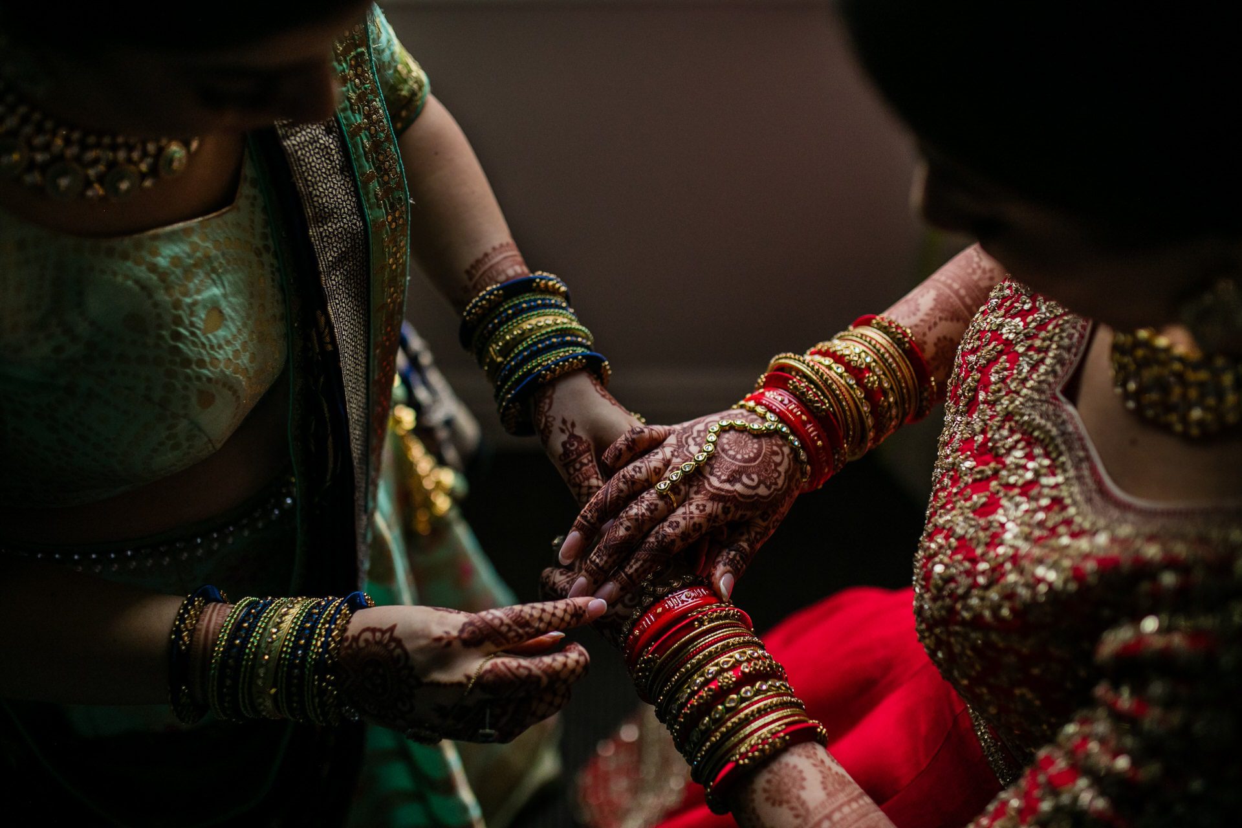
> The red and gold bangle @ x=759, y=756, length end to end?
67 millimetres
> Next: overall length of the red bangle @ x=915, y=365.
64 millimetres
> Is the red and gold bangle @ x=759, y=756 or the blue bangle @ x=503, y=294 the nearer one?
the red and gold bangle
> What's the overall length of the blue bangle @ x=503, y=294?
68 millimetres
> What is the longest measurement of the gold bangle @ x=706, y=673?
63 millimetres
